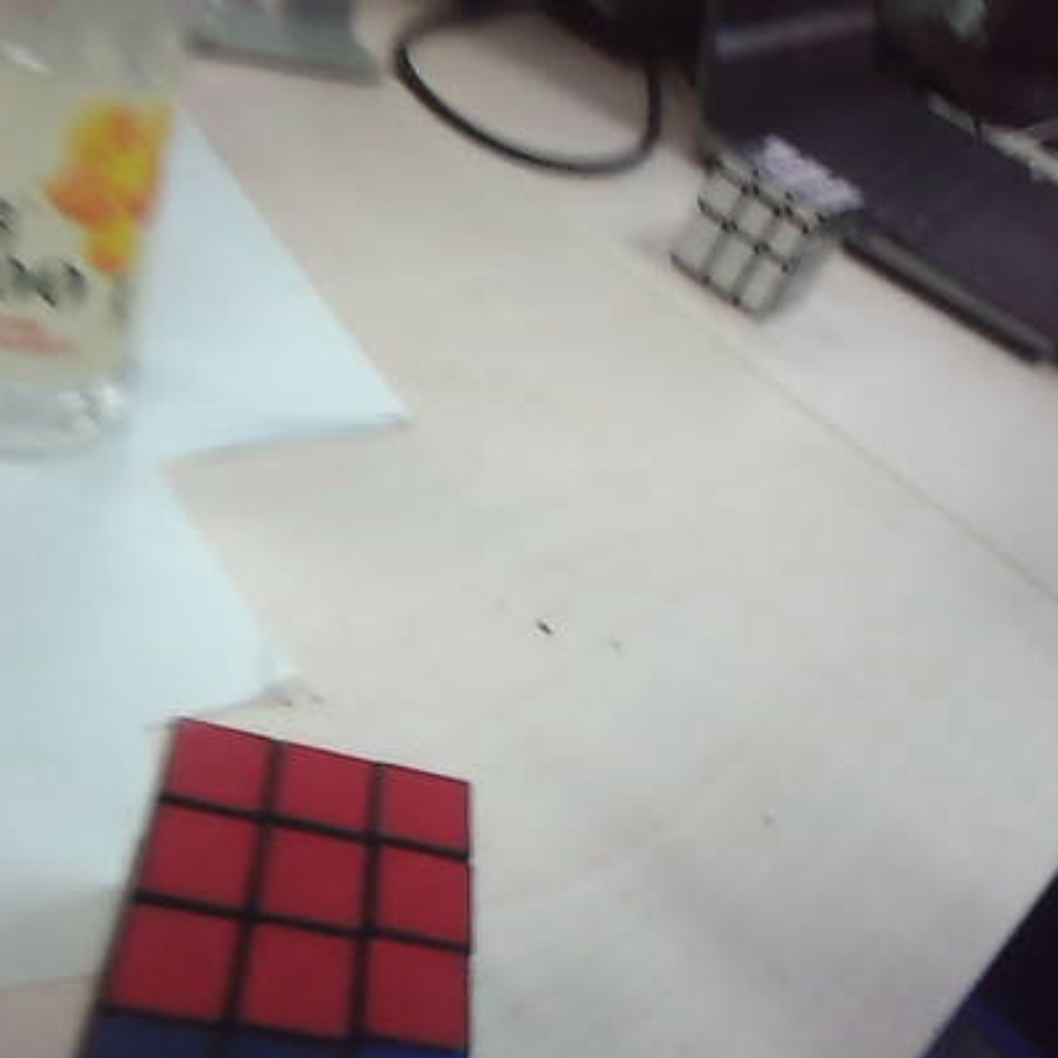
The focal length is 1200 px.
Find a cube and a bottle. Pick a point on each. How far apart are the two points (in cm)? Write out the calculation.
Cube: pixel (277, 1022), depth ~ 18.0 cm
Bottle: pixel (43, 99), depth ~ 26.6 cm
Difference across the image ~ 18.7 cm
Depth difference = 26.6 - 18.0 = 8.6 cm
Straight-line distance = sqrt(difference across the image**2 + depth difference**2) = sqrt(18.7**2 + 8.6**2) = 20.6 cm
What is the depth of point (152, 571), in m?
0.319
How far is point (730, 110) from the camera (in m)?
0.722
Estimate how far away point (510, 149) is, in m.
0.618
